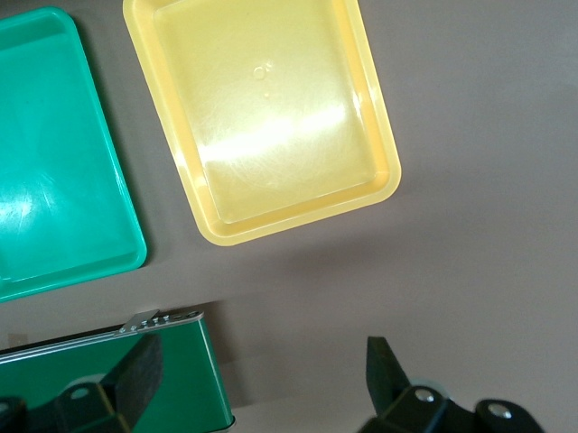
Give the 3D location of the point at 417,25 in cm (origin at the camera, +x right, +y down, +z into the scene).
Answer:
(15.5, -23.7, 42.5)

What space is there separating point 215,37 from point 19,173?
0.323 m

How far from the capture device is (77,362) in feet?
1.436

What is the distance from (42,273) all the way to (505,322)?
0.657m

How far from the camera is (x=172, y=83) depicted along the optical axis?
0.441m

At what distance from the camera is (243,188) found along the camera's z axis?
1.522ft

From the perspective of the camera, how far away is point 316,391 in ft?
1.673

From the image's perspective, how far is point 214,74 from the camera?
1.449 feet

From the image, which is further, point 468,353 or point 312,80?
point 468,353

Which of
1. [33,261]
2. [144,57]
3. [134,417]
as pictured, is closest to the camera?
[134,417]

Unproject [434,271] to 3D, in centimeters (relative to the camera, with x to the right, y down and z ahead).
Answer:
(19.6, 7.2, 47.4)

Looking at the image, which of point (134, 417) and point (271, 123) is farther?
point (271, 123)

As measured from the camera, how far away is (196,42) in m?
0.436

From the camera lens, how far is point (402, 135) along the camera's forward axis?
0.447 meters

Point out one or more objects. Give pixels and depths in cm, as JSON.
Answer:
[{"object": "green tray", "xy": [55, 154], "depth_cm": 46.5}, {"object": "yellow tray", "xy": [271, 116], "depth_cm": 44.8}]

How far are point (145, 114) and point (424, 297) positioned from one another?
0.449 metres

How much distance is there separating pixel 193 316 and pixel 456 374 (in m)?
0.379

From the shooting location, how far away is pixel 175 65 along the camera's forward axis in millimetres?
441
